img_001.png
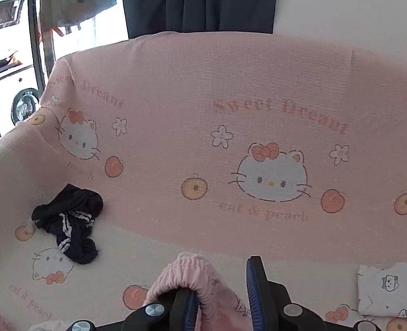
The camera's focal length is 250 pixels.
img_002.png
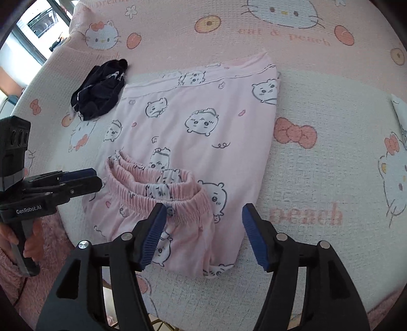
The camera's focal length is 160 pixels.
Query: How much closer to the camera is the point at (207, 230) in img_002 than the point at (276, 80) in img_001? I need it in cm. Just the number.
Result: 40.7
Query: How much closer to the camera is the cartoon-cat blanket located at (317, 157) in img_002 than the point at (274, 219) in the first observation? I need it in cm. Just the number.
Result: 40.3
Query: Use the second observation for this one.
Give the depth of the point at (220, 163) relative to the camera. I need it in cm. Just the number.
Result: 15.4
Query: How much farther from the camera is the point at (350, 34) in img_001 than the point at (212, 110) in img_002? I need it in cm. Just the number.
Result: 30.1
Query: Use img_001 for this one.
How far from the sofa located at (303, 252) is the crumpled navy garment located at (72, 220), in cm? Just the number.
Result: 53.1
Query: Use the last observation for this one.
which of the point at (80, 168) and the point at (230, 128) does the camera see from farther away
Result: point at (80, 168)
